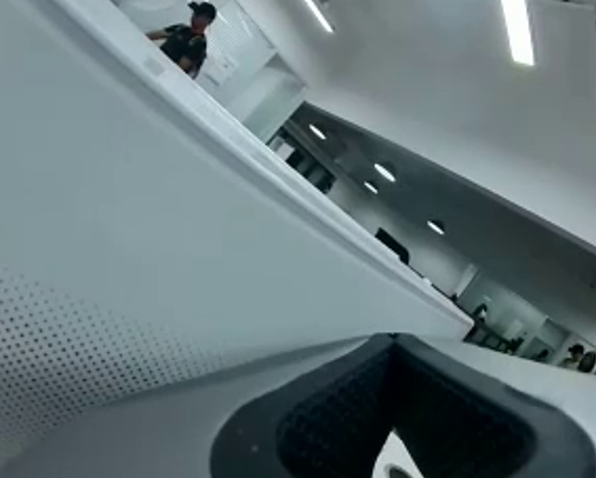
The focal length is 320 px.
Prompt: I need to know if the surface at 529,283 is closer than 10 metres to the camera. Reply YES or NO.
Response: YES

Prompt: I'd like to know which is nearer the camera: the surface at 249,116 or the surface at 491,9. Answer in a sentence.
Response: Of the surface at 249,116 and the surface at 491,9, the one in front from the camera's view is the surface at 491,9.

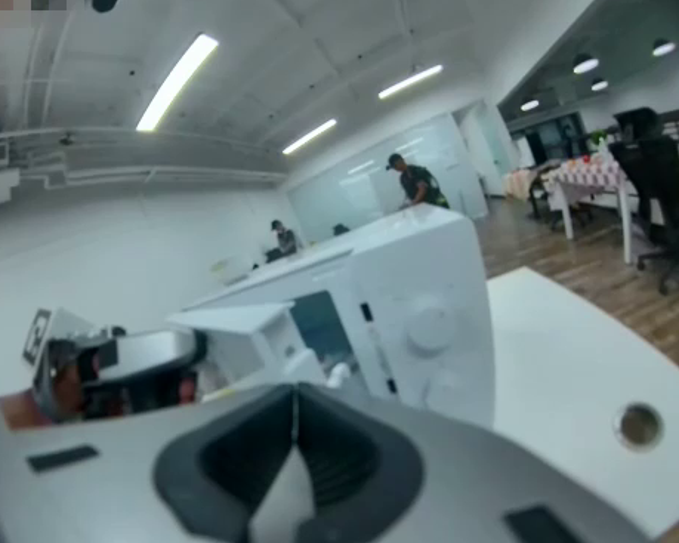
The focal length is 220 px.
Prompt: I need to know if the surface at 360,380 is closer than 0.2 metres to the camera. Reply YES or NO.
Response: NO

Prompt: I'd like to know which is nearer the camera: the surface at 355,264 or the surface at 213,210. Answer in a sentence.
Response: Of the surface at 355,264 and the surface at 213,210, the one in front from the camera's view is the surface at 355,264.

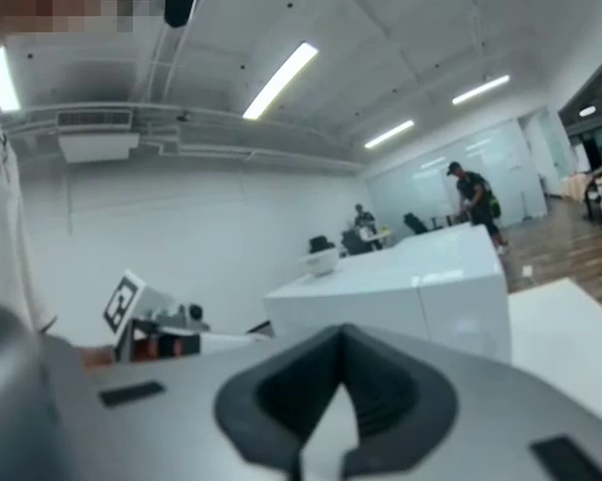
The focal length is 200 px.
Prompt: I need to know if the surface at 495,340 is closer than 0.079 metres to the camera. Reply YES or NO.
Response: NO

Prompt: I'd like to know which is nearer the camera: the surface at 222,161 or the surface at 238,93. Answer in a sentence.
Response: Of the surface at 222,161 and the surface at 238,93, the one in front from the camera's view is the surface at 238,93.

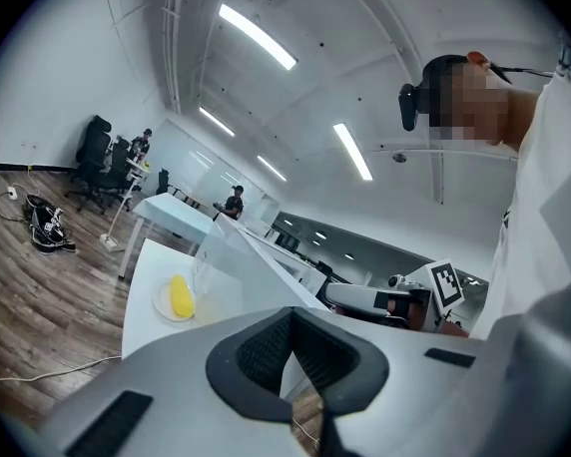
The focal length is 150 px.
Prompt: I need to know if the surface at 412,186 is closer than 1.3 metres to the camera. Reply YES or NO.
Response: NO

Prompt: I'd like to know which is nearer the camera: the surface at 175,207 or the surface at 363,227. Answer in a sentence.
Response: Of the surface at 175,207 and the surface at 363,227, the one in front from the camera's view is the surface at 175,207.

